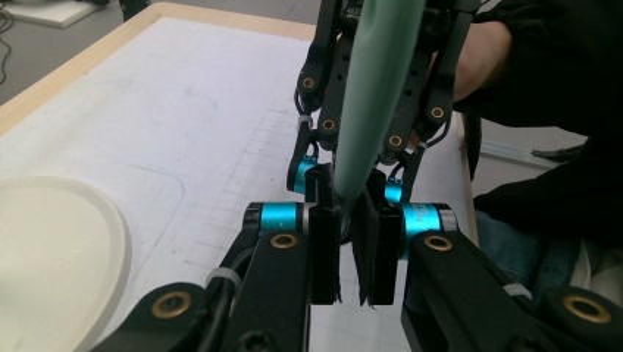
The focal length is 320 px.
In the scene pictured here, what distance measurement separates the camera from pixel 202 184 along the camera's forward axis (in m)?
0.322

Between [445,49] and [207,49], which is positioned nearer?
[445,49]

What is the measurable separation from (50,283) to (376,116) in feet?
0.937

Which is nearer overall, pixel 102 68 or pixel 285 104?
pixel 285 104

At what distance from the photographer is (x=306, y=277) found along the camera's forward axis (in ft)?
0.200

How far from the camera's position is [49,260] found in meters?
0.250

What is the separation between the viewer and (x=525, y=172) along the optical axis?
1.316 metres

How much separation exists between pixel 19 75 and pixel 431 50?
199.7 centimetres

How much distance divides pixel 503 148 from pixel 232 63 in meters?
1.293

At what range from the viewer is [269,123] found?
387 millimetres

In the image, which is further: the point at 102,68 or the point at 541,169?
the point at 541,169

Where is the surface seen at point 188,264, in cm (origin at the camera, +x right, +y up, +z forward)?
(-10.2, -7.5, 26.5)

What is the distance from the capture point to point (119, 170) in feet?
1.068

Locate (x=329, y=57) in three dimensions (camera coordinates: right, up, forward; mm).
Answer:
(9, 58, 157)

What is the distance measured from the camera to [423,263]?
0.216ft

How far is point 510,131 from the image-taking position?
1.439 metres

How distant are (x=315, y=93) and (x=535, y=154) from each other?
1.526 meters

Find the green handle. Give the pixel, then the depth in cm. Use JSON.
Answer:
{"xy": [375, 88], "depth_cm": 6.5}
